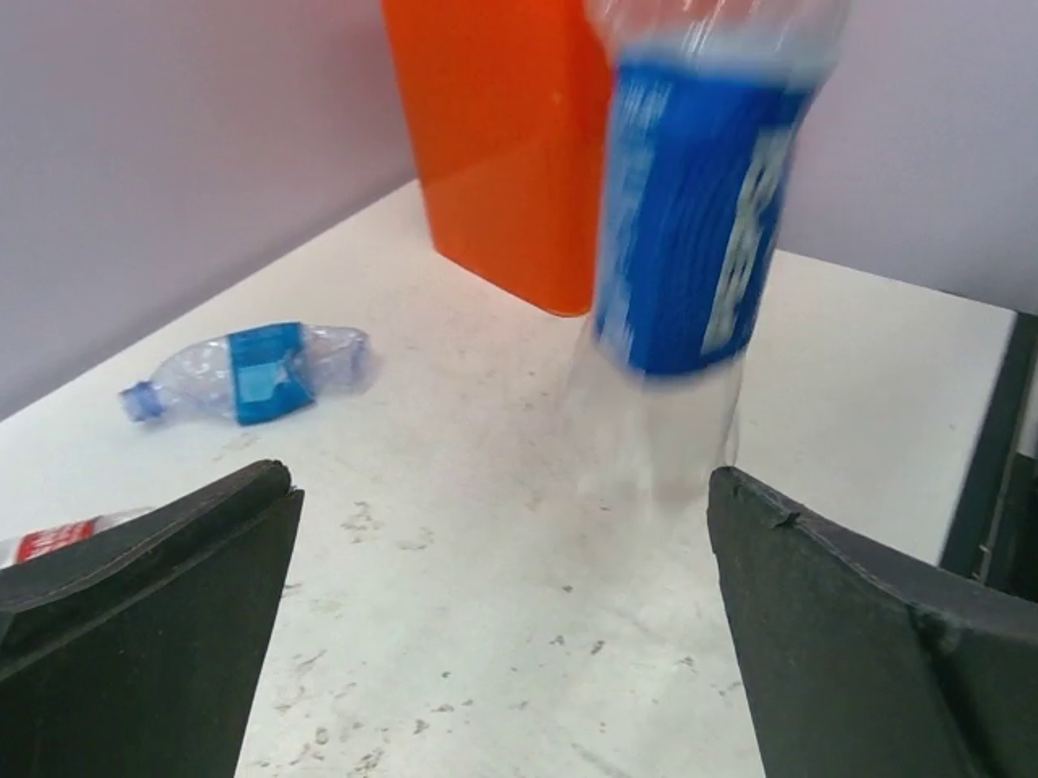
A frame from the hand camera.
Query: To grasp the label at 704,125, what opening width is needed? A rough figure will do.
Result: 4 cm
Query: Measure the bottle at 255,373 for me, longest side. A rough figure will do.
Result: 20 cm
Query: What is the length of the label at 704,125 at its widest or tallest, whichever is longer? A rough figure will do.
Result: 7 cm
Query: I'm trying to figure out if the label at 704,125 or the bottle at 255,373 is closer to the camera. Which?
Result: the label
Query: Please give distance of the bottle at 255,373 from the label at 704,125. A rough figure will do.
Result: 53 cm
